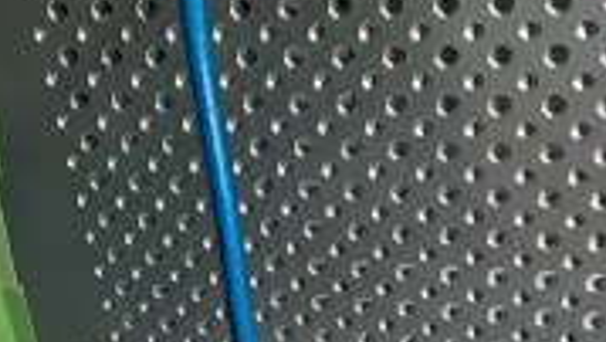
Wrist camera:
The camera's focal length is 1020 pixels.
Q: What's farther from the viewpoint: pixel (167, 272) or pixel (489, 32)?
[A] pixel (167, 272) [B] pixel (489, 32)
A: A
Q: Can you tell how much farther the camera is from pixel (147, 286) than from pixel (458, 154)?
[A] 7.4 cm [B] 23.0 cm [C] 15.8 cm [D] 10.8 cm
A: A
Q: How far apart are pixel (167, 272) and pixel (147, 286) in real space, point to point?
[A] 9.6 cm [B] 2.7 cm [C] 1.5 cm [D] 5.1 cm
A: C
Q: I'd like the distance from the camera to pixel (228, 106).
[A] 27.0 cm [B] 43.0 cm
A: B
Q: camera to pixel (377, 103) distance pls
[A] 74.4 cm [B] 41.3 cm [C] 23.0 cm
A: B
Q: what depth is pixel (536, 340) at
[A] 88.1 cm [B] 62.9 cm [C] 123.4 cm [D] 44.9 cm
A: D
